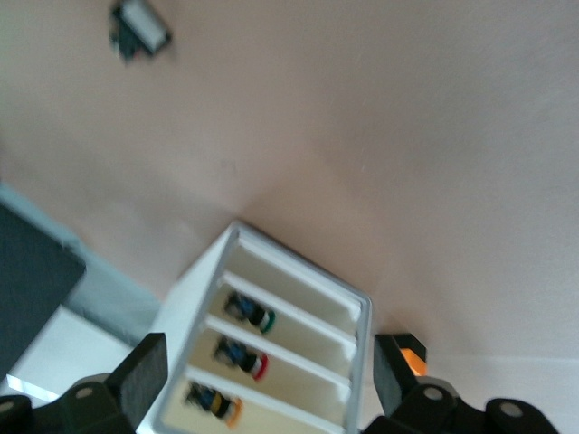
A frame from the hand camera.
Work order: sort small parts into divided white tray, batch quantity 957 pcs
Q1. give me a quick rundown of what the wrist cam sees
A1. A white tray with divided slots sits on a plain pale surface, holding three small dark items with green, red and orange ends. Another small dark object with a light top lies off by itself near the top of the view. The black gripper fingers show at the bottom, and there's a dark grey panel at the left edge.

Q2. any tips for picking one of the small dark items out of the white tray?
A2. Grip it gently around its dark body and lift it clear of the slot dividers before moving sideways.

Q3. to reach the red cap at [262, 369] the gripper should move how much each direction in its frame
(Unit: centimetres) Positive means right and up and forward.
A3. (-3.4, -18.5, 33.2)

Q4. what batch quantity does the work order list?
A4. The work order lists 957 pcs.

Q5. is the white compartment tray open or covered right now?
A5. It's open, with its slots uncovered.

